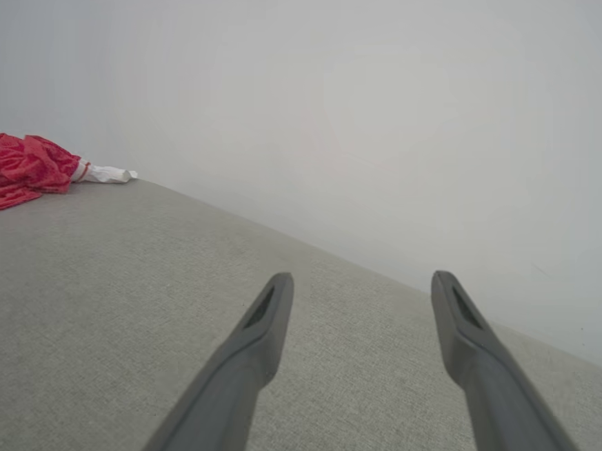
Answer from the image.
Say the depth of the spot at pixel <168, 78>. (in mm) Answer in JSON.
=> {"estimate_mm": 702}
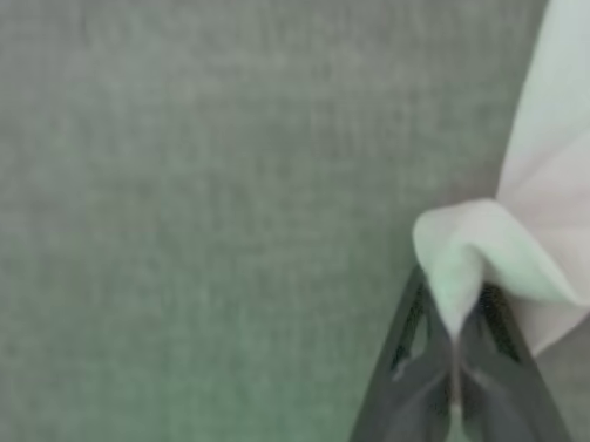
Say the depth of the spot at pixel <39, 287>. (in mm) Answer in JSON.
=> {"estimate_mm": 113}
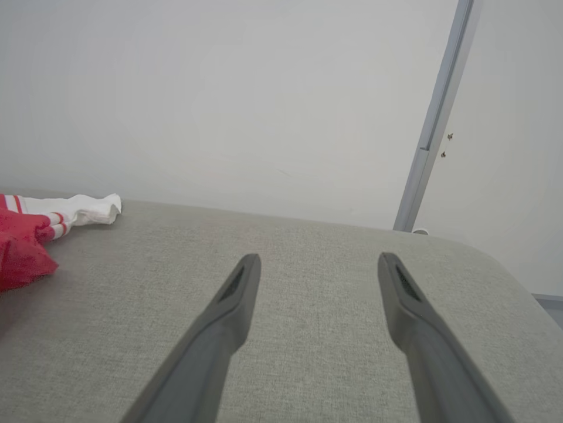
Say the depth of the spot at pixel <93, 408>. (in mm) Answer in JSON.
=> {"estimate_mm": 184}
